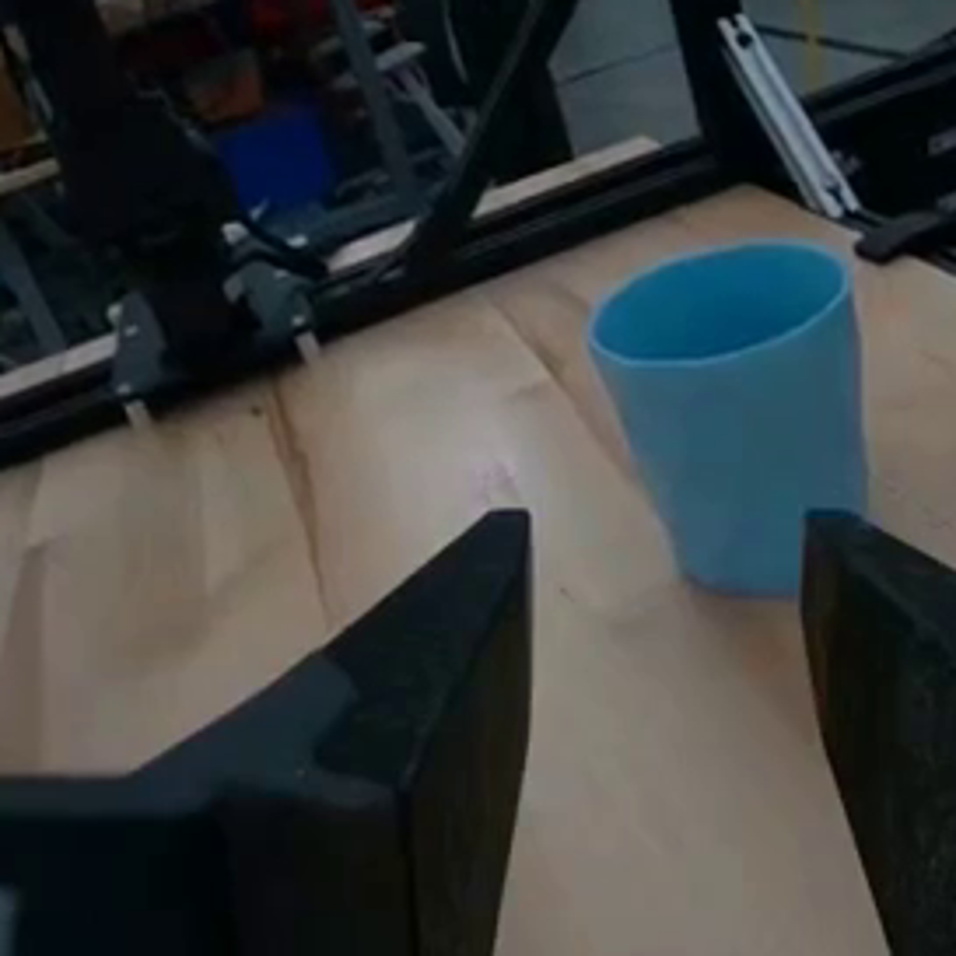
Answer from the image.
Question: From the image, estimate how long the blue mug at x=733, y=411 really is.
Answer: approx. 125 mm

